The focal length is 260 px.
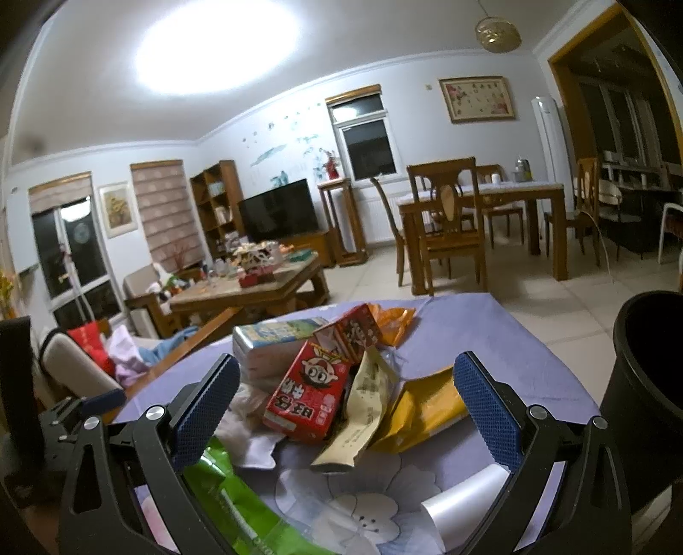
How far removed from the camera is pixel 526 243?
8.333ft

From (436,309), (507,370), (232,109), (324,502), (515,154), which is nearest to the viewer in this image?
(324,502)

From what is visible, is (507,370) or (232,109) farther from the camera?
(232,109)

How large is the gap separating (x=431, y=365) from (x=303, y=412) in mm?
147

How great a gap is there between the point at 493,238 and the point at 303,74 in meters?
3.284

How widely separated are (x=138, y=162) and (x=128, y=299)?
6.664ft

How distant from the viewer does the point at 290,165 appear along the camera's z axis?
3.563 meters

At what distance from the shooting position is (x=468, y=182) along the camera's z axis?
298.0 cm

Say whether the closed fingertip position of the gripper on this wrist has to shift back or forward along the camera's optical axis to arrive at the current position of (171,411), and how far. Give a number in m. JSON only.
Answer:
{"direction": "back", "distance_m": 0.065}

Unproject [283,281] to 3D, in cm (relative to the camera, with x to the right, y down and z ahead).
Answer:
(-42.0, -3.4, 181.9)

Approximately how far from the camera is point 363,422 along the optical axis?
0.571 ft

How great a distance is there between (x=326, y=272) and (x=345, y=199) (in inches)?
37.92

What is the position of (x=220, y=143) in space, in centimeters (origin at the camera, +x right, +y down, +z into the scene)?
(-206.6, -240.9, 364.8)

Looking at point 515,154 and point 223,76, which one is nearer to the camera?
point 223,76

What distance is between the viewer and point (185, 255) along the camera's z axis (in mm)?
3561

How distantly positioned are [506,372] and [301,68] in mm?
3810

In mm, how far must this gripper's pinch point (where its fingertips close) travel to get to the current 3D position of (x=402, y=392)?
100

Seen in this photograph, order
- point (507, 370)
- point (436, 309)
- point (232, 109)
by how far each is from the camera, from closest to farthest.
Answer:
point (507, 370)
point (436, 309)
point (232, 109)

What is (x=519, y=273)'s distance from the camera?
1.938 m

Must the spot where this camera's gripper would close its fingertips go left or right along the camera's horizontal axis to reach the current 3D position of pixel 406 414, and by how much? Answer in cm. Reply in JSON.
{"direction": "right", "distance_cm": 4.6}

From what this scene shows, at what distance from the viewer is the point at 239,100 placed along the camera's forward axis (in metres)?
2.934

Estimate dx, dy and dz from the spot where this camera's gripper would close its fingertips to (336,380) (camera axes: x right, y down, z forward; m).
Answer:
(-0.007, 0.041, 0.080)

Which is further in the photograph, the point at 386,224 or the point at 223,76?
the point at 386,224

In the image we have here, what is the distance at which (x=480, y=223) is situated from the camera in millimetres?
1468

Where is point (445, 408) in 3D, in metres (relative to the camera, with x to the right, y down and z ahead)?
(0.081, 0.096, 0.182)

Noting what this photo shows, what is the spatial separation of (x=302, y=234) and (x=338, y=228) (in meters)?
0.488

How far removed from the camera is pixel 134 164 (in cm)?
265.1
